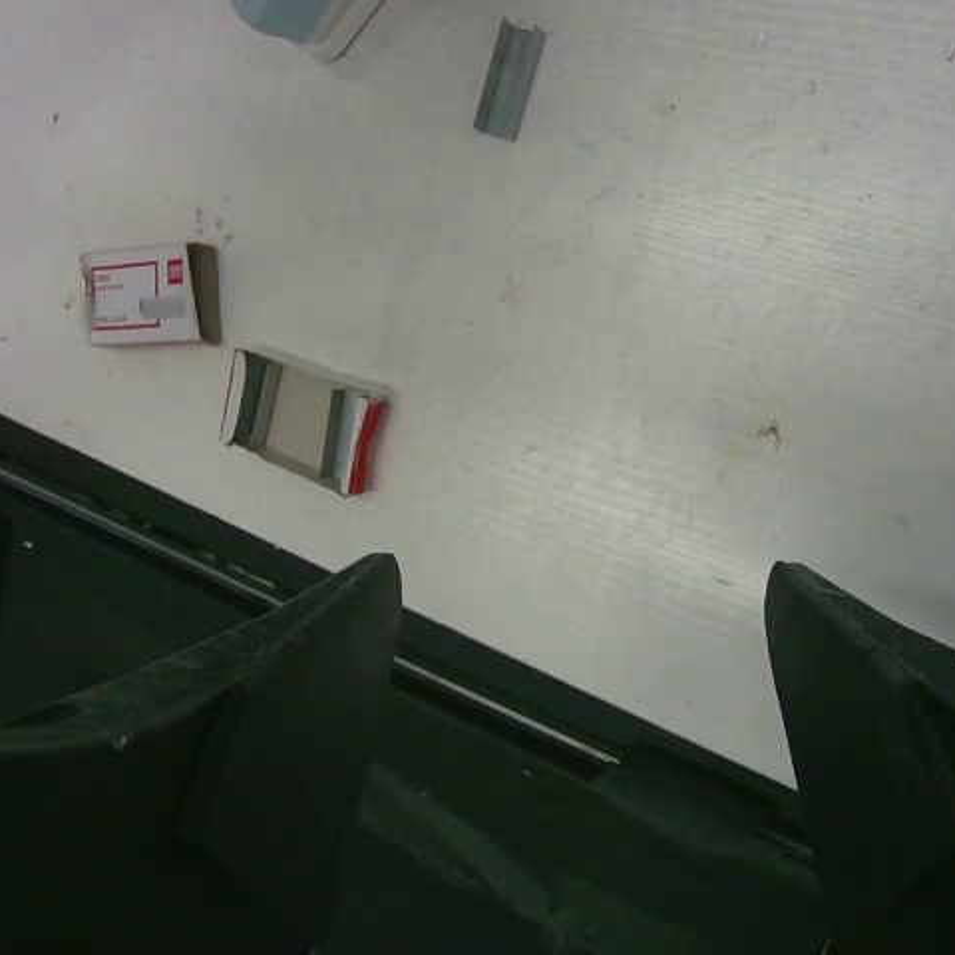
Operator: 400 millimetres forward along the gripper axis — would that still leave it short of the box at (152, 297)? Reply YES or NO.
Robot: NO
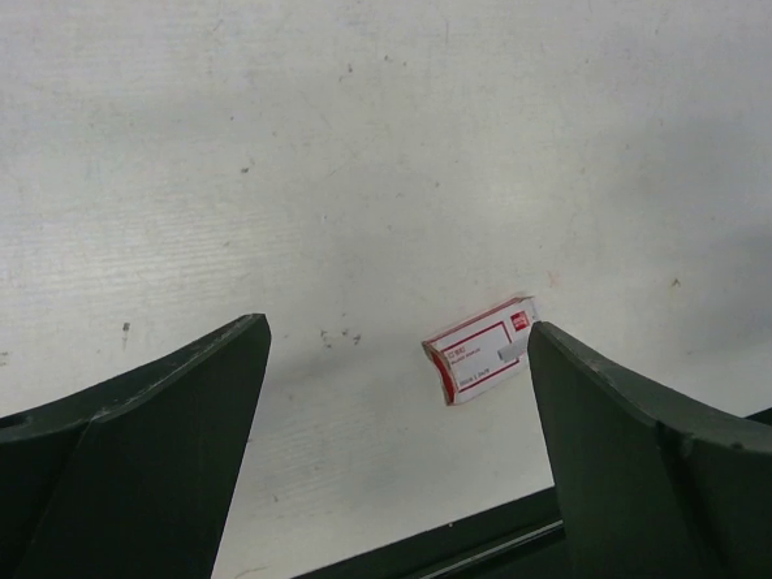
Operator: 50 millimetres forward along the gripper axis — would that still leave it short of the small red-and-white staple box at (475, 354)? Reply YES or NO.
Robot: YES
